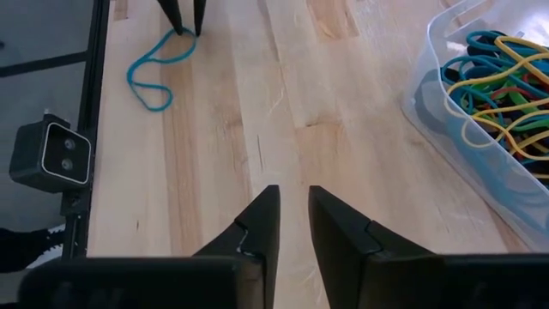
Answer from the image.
The black frame rail near (94, 77) sits 29.3 cm from the camera.
The point at (484, 136) lies at roughly 17.8 cm from the camera.
Of the point at (205, 97) and the point at (417, 228), the one farther from the camera is the point at (205, 97).
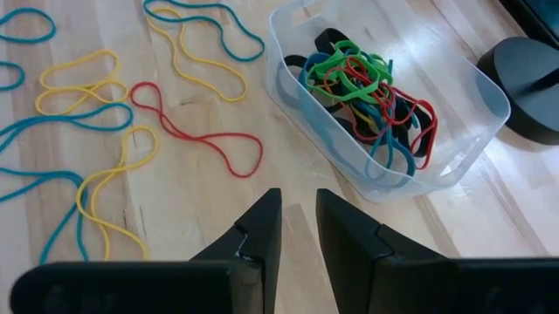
The point at (92, 66) sits 26.8 cm from the camera.
The point at (106, 61) lies at roughly 27.3 cm from the camera.
Of the point at (438, 24) and the point at (68, 227), the one farther from the camera is the point at (438, 24).
